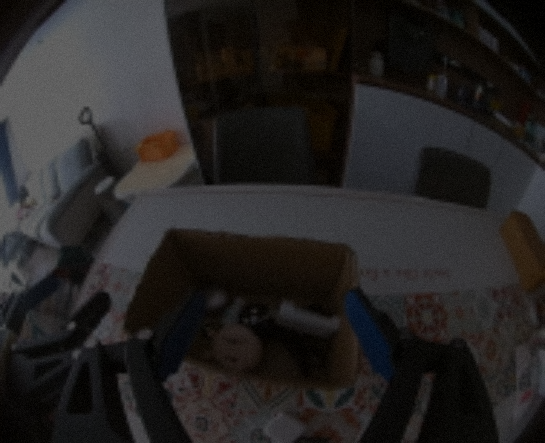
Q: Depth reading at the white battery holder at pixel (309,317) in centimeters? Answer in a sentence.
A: The range from the camera to the white battery holder at pixel (309,317) is 24.7cm.
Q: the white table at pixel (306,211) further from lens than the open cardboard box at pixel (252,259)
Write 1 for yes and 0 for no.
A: 1
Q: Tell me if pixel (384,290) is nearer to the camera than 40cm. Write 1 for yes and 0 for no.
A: 1
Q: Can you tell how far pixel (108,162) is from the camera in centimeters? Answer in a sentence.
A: From the look of it, pixel (108,162) is 127.3cm from the camera.
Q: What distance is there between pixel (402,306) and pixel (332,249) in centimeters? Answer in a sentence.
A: Between pixel (402,306) and pixel (332,249), the distance is 21.3cm.
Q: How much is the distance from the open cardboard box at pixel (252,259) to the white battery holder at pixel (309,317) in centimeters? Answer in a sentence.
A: The direct distance between the open cardboard box at pixel (252,259) and the white battery holder at pixel (309,317) works out to 10.2cm.
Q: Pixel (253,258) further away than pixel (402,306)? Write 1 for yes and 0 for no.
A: 0
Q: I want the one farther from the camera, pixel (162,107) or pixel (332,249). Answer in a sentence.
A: When pixel (162,107) and pixel (332,249) are compared by camera distance, the farther is pixel (162,107).
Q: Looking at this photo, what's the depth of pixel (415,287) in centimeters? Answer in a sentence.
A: The distance from the camera to pixel (415,287) is 32.7cm.
